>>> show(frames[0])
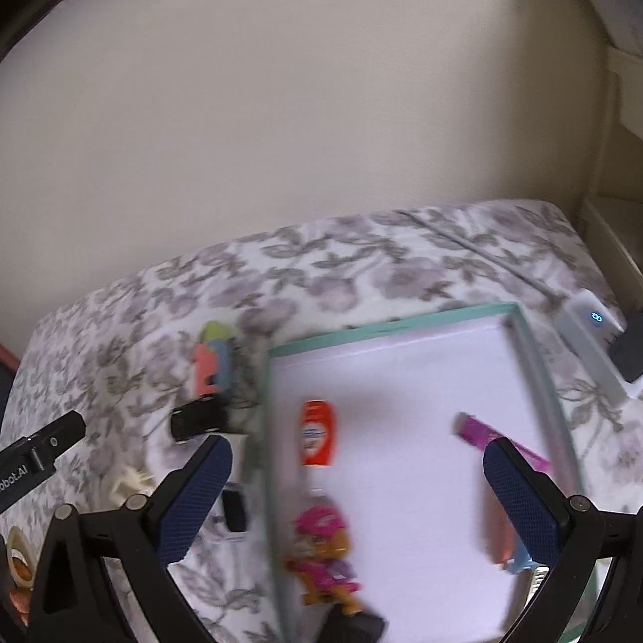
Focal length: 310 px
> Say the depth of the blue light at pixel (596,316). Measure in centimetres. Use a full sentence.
The range from the camera to the blue light at pixel (596,316) is 22.0 cm.
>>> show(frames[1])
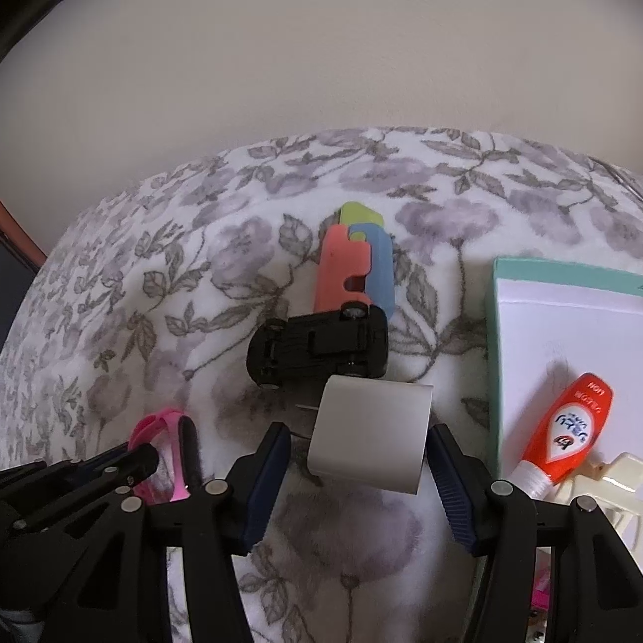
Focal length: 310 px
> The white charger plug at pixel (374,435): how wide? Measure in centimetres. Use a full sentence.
The estimated width of the white charger plug at pixel (374,435) is 4.1 cm.
